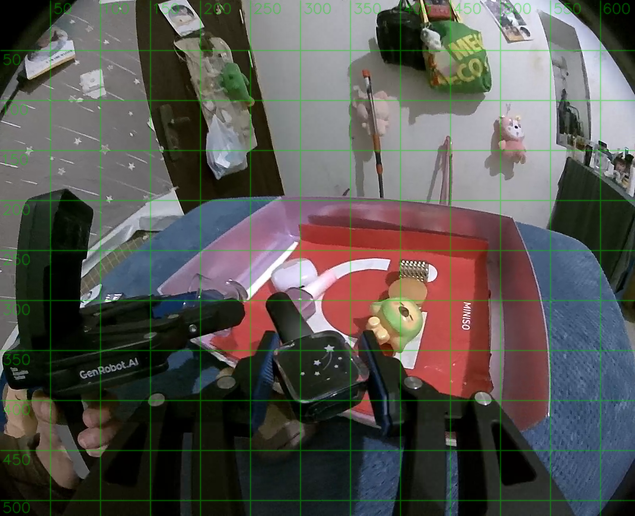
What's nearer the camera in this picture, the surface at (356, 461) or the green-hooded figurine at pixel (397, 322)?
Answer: the surface at (356, 461)
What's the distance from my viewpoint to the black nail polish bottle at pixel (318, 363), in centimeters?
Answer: approximately 9.6cm
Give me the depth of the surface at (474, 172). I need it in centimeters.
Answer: approximately 104.5cm
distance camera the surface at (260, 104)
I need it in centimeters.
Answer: approximately 120.8cm
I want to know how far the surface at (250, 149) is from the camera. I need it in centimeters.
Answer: approximately 120.2cm
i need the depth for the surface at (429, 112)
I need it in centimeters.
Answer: approximately 95.2cm
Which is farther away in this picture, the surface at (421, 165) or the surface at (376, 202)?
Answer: the surface at (421, 165)
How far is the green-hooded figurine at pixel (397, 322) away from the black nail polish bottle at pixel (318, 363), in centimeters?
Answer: approximately 10.2cm
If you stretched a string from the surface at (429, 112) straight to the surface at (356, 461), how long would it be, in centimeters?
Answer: approximately 138.4cm
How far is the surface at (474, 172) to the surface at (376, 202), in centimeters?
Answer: approximately 119.7cm
